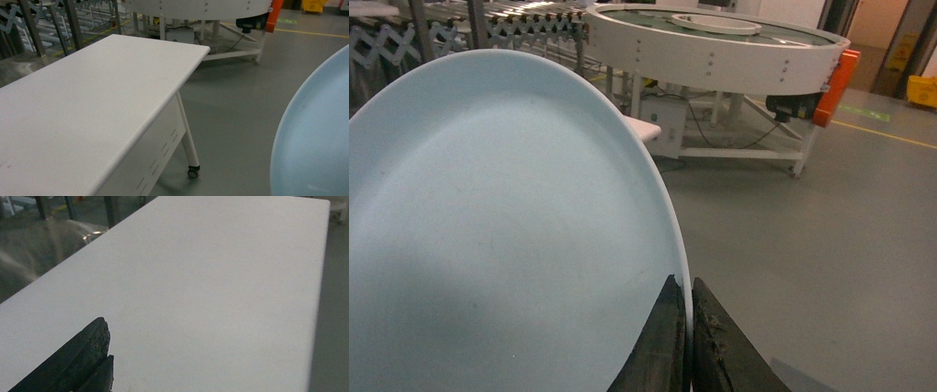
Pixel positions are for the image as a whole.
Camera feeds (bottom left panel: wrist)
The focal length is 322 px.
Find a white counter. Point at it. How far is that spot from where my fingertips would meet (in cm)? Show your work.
Where the fingertips would meet: at (244, 330), depth ≈ 10.0 cm
White counter: at (209, 281), depth ≈ 58.3 cm
Ahead = object depth − fingertip depth = 58.3 − 10.0 = 48.3 cm
Right of the fingertips ≈ -2.1 cm
Down from the fingertips ≈ 2.0 cm
Distance = √(ahead² + right² + down²) = √(48.3² + (-2.1)² + 2.0²) = 48.4 cm
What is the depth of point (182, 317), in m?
0.494
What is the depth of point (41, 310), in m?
0.508
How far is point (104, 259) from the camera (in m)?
0.648
